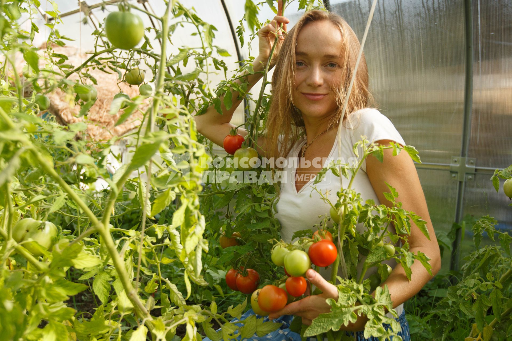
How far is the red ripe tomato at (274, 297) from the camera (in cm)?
88.4
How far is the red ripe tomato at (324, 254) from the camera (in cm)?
77.5
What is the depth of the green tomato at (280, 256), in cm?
85.5
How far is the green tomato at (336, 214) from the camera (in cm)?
81.3
